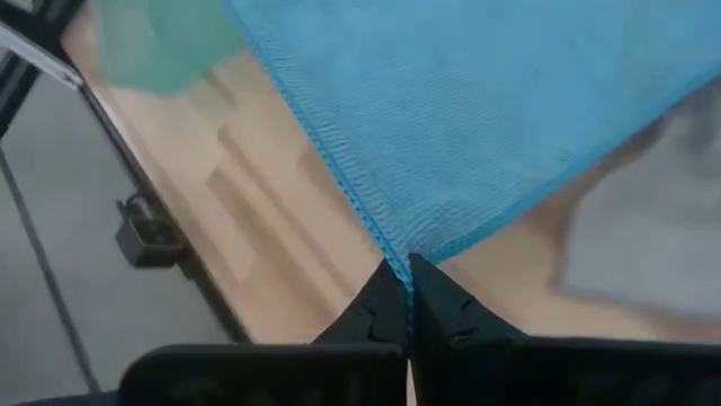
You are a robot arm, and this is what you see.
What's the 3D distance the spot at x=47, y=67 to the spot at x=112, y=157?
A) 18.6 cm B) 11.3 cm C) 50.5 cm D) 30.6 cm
A
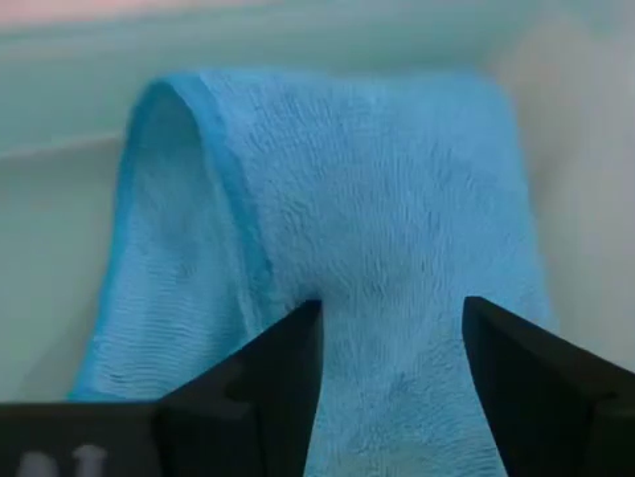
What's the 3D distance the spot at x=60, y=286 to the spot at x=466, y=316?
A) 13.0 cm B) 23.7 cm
A
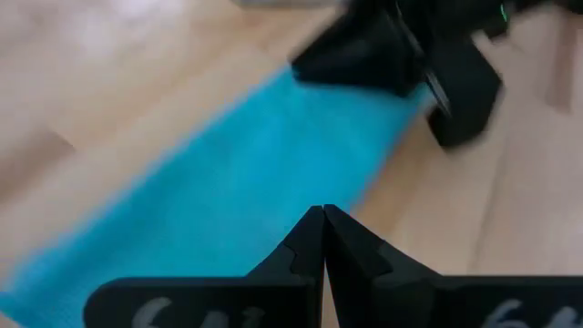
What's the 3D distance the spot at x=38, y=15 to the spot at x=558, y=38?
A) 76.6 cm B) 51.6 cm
B
